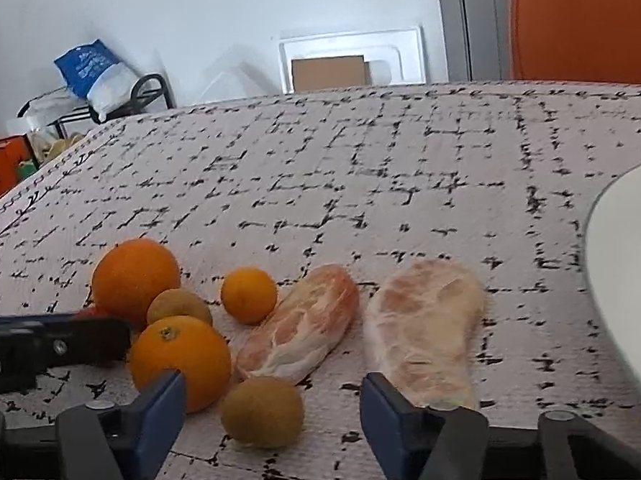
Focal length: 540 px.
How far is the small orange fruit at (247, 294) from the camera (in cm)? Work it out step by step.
True size ≈ 2.3 cm
Endpoints: (229, 313), (267, 275)
Size in pixels = sqrt((267 - 229)^2 + (313 - 275)^2) = 54 px
Depth = focal length * true size / size in pixels = 540 * 2.3 / 54 = 23.0 cm
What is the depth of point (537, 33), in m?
0.523
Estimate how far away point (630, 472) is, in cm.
6.4
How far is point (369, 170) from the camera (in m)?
0.323
